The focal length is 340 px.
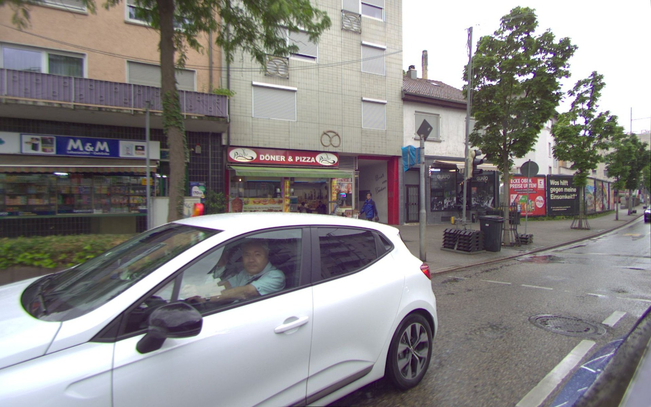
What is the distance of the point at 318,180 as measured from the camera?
21.1m

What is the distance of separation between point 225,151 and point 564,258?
12.5 meters

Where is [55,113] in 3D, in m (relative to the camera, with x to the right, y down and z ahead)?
(-8.87, -2.76, 11.22)

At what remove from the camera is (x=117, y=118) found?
11988mm

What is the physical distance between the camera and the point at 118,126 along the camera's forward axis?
12722 mm

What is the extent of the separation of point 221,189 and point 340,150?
6.02 m

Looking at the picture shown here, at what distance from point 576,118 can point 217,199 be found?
18.3 meters

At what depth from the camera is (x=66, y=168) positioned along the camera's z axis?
10886mm

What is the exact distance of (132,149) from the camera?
12.8 m

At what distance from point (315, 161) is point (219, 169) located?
14.6ft

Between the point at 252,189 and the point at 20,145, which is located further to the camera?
the point at 252,189

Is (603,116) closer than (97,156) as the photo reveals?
No

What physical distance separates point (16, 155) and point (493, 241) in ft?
52.2

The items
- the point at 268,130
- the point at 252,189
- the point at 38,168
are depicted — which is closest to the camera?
the point at 38,168

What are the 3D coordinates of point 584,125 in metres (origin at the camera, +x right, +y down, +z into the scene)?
(13.41, -3.65, 17.17)

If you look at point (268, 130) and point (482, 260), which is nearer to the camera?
point (482, 260)

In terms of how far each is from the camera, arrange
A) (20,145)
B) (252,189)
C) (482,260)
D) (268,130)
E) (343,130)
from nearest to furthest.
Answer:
(482,260)
(20,145)
(268,130)
(343,130)
(252,189)

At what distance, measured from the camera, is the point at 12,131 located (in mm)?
11403

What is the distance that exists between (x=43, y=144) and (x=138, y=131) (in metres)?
2.96

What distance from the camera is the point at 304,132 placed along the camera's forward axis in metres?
15.7

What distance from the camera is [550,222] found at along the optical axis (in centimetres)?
2044

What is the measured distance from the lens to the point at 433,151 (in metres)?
19.3

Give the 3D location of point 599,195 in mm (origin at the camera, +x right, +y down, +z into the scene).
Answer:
(22489, -321, 27164)
